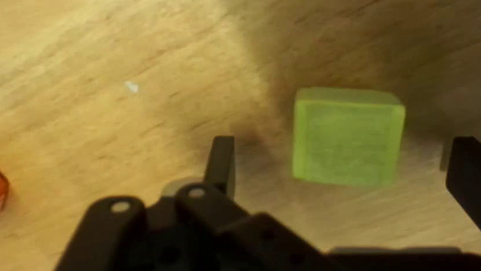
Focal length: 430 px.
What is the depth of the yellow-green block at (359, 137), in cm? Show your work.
Physical size: about 3.4 cm
Opposite edges: (292, 132), (401, 141)
Size in pixels = sqrt((401 - 292)^2 + (141 - 132)^2) = 109 px
Depth = focal length * physical size / size in pixels = 430 * 3.4 / 109 = 13.4 cm
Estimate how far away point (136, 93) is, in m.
0.171
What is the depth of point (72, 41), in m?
0.164
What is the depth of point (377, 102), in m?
0.136
